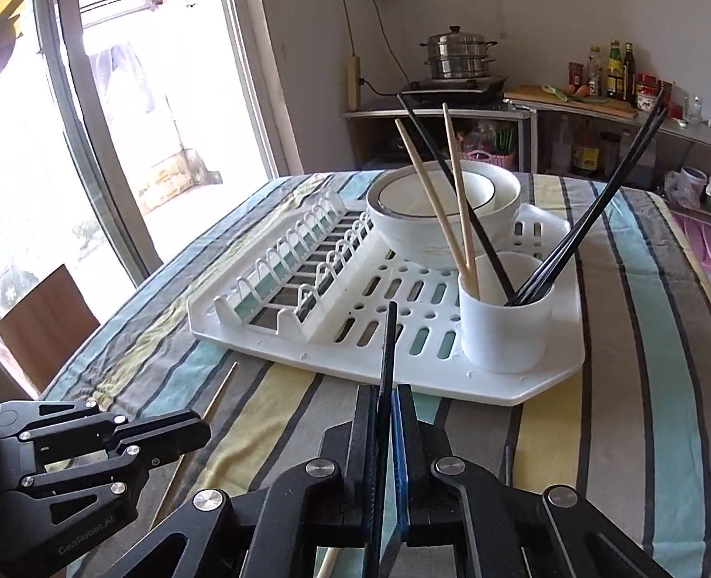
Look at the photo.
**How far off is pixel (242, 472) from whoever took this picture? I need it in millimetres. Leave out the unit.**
224

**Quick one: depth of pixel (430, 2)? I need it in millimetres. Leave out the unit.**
1228

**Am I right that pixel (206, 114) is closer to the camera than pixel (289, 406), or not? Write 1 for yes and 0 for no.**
0

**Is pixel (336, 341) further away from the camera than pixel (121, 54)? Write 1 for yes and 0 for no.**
0

